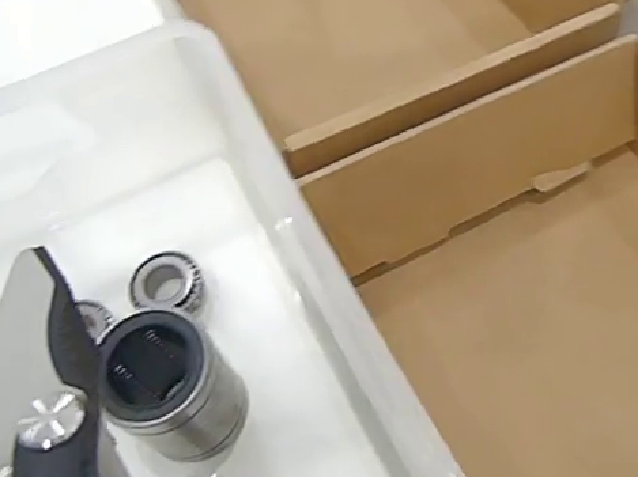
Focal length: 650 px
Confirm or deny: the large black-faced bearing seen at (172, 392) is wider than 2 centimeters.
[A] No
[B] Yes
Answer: [B] Yes
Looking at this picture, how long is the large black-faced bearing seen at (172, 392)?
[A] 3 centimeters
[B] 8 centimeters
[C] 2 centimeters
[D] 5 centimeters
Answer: [B] 8 centimeters
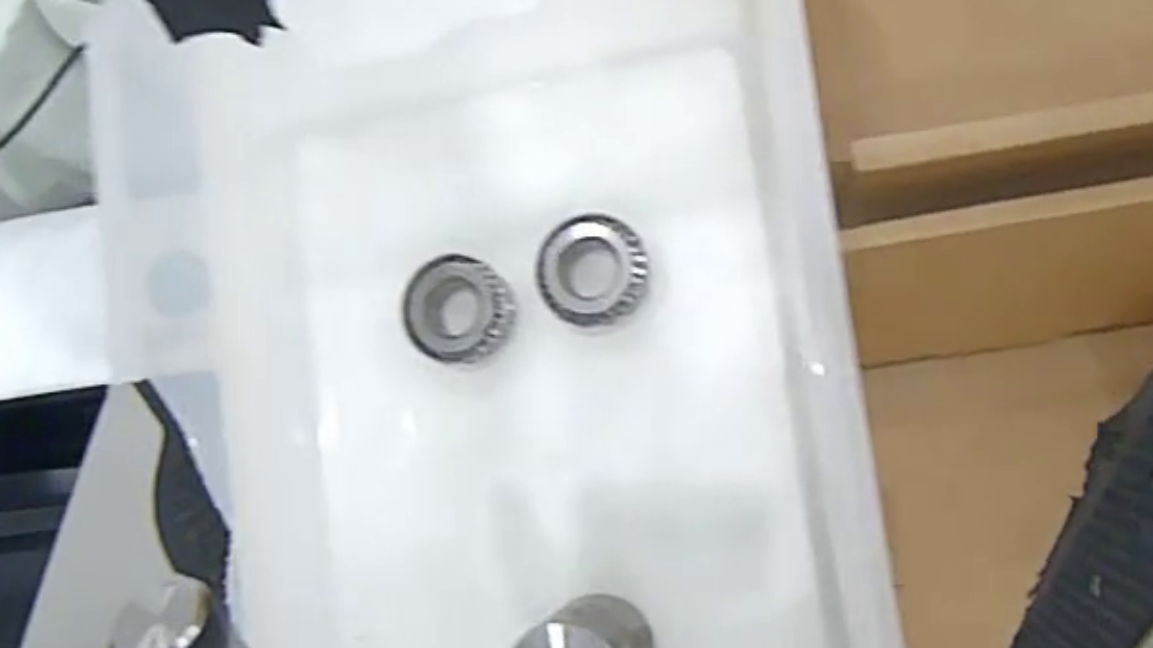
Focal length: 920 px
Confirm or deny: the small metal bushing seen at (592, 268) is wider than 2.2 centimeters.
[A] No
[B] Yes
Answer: [B] Yes
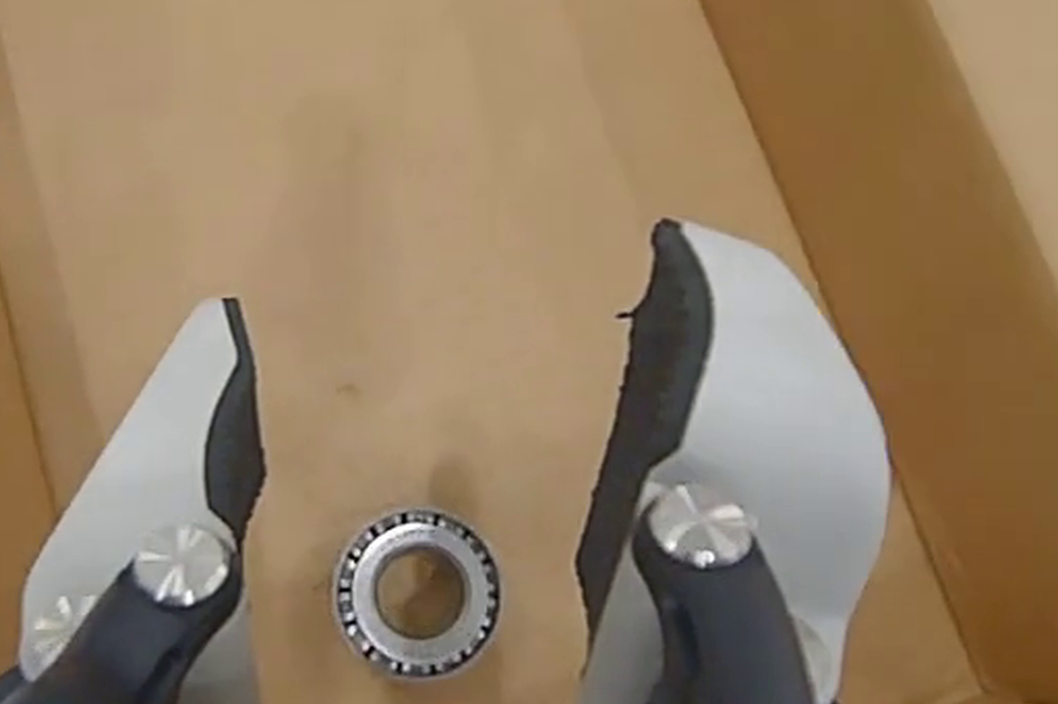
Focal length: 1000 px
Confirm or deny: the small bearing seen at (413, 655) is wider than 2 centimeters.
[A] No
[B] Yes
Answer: [B] Yes
